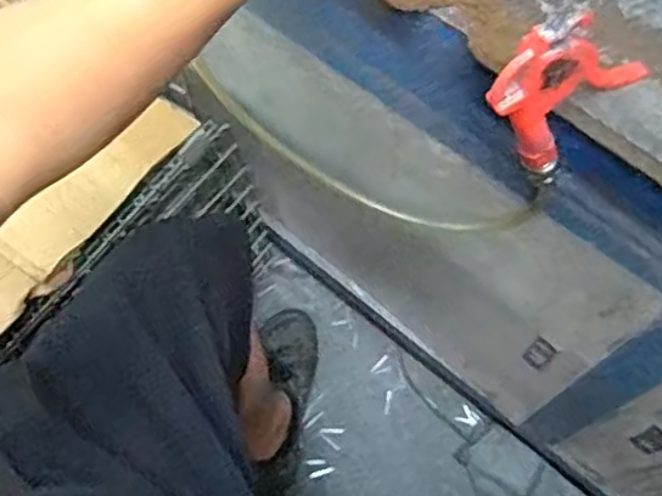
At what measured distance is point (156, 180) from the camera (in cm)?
81.9

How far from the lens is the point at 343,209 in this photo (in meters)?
1.08

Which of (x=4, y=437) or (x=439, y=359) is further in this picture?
(x=439, y=359)

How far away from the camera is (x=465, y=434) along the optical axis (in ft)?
3.95

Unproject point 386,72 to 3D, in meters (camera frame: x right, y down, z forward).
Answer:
(0.043, -0.137, 0.585)

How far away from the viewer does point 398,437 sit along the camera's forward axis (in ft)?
3.99

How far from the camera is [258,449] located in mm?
1028

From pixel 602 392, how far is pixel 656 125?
421mm

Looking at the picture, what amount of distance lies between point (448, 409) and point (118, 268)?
0.67 metres

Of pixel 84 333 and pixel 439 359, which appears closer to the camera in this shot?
pixel 84 333

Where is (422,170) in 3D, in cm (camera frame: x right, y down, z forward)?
(8.2, -7.0, 67.9)

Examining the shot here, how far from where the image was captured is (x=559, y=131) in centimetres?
47.2

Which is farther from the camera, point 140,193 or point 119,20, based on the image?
point 140,193

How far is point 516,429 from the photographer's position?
3.522 feet

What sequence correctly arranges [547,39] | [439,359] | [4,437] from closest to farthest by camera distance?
1. [547,39]
2. [4,437]
3. [439,359]

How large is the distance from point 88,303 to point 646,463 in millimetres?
624

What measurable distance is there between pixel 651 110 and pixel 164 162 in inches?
20.71

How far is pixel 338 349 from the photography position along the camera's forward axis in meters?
1.26

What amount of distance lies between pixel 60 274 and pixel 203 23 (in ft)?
1.31

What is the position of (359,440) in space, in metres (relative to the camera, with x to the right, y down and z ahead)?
(0.044, 0.301, 1.218)

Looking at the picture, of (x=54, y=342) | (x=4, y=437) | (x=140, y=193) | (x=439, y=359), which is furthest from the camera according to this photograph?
(x=439, y=359)

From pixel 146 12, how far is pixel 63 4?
0.04 metres

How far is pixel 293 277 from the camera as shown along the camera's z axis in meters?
1.30
